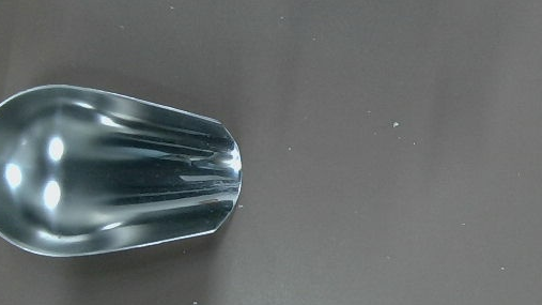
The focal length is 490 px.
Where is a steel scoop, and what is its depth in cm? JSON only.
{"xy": [83, 171], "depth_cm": 30.2}
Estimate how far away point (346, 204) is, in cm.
32.6
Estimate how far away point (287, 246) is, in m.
0.328
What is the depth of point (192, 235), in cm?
31.6
